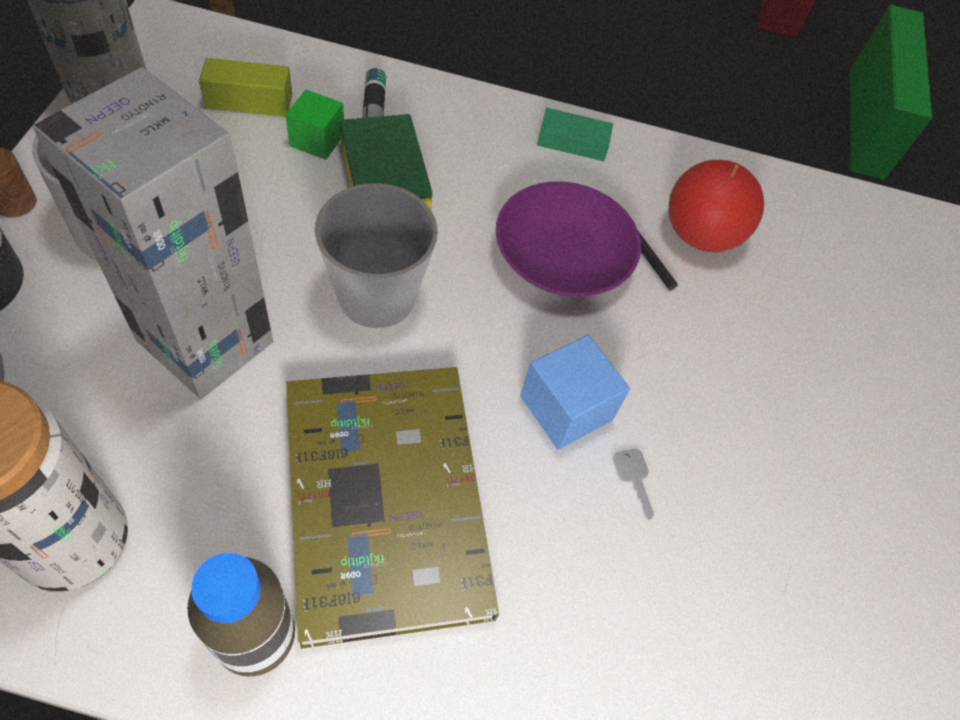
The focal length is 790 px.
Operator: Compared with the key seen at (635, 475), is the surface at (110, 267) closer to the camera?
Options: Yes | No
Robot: Yes
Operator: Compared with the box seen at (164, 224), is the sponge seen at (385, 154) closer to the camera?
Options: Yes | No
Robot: No
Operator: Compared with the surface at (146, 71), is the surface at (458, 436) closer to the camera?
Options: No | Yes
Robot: No
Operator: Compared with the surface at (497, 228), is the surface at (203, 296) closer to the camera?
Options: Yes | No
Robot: Yes
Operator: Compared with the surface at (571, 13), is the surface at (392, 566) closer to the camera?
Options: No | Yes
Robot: Yes
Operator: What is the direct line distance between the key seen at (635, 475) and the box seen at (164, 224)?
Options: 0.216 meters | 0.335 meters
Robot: 0.335 meters
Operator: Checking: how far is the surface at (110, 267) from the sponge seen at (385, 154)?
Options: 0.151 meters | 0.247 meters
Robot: 0.247 meters
